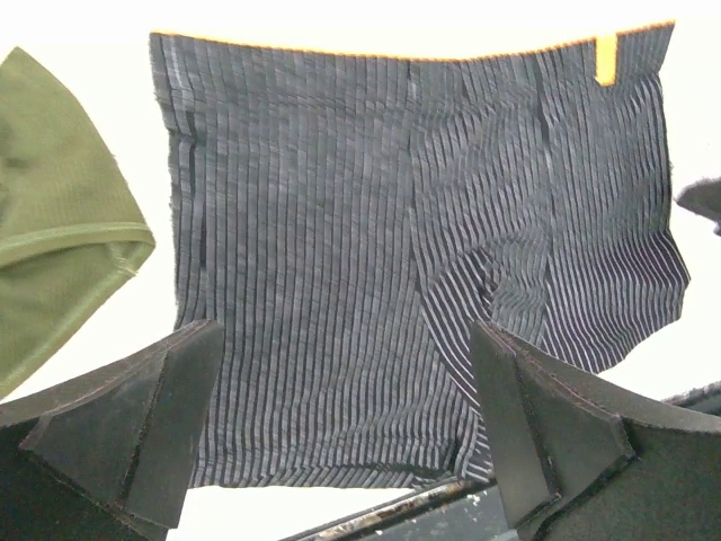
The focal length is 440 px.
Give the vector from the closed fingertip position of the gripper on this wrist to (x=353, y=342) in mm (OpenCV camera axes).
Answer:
(0, 19, 107)

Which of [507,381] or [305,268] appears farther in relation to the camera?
[305,268]

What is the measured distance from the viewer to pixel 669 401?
0.37 meters

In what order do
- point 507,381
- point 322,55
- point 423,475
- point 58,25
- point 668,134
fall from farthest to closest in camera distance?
point 668,134, point 423,475, point 322,55, point 58,25, point 507,381

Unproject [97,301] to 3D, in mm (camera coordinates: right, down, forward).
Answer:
(-123, 12, 203)

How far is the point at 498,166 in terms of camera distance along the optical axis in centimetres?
27.1

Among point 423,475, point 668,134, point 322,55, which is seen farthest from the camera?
point 668,134

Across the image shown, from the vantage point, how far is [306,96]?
0.22 metres

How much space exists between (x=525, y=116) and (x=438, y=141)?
63 millimetres

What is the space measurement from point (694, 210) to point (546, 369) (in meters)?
0.25

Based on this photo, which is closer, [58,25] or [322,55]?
[58,25]

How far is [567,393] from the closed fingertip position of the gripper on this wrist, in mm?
80

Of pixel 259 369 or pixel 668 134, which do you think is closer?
pixel 259 369

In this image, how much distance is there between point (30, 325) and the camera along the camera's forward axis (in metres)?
0.19

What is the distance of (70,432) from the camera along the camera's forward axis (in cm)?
7.1

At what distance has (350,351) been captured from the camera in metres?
0.26

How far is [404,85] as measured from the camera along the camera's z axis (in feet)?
0.79

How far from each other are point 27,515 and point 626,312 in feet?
1.19

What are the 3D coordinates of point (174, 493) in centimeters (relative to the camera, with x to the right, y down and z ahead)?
(-4.8, 5.4, 10.9)

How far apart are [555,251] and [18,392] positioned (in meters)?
0.31

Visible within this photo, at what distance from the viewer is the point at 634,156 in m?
0.31

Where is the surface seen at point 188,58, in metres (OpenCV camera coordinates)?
(-0.081, -0.101, 0.202)

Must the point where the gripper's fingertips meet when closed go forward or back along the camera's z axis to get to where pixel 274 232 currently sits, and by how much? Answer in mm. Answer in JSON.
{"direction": "forward", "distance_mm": 82}

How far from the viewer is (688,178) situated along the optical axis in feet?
1.08

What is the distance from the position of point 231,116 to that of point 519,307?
21.1 cm

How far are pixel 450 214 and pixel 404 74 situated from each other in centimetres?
8.2

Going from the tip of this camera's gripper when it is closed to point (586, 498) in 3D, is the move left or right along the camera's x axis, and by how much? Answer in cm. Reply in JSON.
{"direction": "right", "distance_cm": 4.3}
